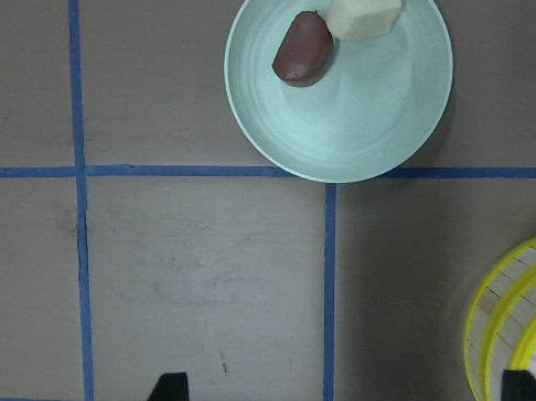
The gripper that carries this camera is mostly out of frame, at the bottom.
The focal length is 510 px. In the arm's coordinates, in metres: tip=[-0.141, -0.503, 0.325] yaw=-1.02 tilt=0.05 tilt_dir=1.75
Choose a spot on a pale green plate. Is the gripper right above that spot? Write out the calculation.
Pale green plate: at (349, 127)
Where the gripper would land: (332, 230)
Error right in the image: about 0.015 m
Error up in the image: about 0.097 m
Image right, in the arm's axes = (cos(yaw), sin(yaw)) = (cos(-1.02), sin(-1.02)) = (0.523, -0.852)
Image up, in the arm's axes = (-sin(yaw), cos(yaw)) = (0.852, 0.523)
Move = error right * image right + error up * image up = 0.015 * (0.523, -0.852) + 0.097 * (0.852, 0.523) = (0.090, 0.038) m
Target = tip + move = (-0.141, -0.503) + (0.090, 0.038) = (-0.051, -0.465) m
Length of the move = sqrt(0.090^2 + 0.038^2) = 0.098 m
Lined up (within 0.02 m)? 0.098 >= 0.02, so no
